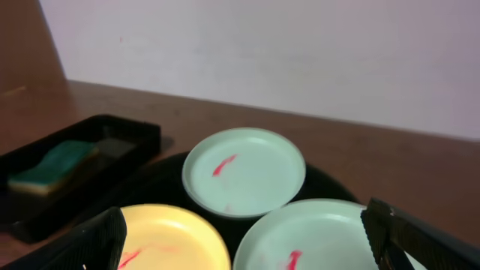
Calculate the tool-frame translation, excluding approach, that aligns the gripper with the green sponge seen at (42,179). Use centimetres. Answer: Left 29.1 centimeters / down 13.9 centimeters.
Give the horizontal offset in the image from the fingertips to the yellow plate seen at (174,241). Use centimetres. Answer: Left 7.5 centimeters.
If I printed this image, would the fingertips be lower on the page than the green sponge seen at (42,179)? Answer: Yes.
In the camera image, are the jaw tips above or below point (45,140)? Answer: Below.
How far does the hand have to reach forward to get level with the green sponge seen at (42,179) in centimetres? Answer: Around 22.3 centimeters.
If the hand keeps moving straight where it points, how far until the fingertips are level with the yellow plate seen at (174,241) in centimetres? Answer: Around 13.2 centimeters.
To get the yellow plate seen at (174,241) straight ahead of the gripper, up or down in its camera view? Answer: Down.
